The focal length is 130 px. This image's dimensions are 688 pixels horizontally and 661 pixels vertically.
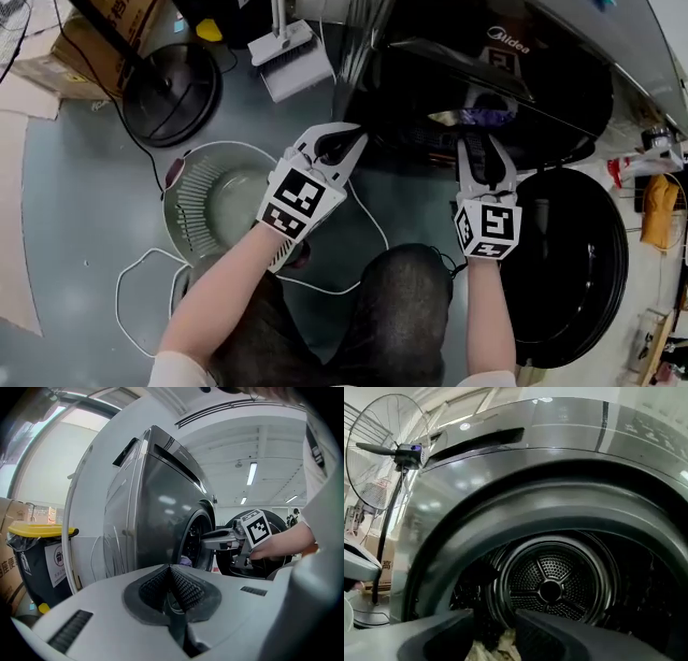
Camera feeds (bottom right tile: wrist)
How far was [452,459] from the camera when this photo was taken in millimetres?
169

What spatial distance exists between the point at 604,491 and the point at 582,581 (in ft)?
1.755

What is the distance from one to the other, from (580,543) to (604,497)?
49.6 centimetres

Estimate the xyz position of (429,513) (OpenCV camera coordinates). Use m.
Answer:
(-0.119, -0.019, 0.155)

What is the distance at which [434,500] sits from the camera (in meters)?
0.157

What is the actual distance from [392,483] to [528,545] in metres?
3.209

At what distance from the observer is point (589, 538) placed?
1.771ft

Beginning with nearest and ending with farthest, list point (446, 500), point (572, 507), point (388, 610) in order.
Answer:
1. point (572, 507)
2. point (446, 500)
3. point (388, 610)

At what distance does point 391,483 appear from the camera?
197.4cm

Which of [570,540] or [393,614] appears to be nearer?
[393,614]

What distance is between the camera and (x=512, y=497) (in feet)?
0.417

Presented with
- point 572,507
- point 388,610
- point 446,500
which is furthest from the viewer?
point 388,610

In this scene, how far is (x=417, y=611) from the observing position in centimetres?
12.1

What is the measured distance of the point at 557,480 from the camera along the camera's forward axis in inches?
4.74

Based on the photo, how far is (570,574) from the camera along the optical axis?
533 mm

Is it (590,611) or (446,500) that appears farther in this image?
(590,611)

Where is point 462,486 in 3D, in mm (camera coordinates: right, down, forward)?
(-63, -47, 145)

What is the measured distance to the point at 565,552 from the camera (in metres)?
0.563

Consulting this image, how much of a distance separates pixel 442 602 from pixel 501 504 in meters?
0.143

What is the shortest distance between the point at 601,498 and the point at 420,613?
256 millimetres

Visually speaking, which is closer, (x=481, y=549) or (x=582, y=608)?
(x=481, y=549)

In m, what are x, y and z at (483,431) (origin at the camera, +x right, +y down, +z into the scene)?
(-0.042, -0.138, 0.169)

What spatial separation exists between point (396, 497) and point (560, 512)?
86.3cm
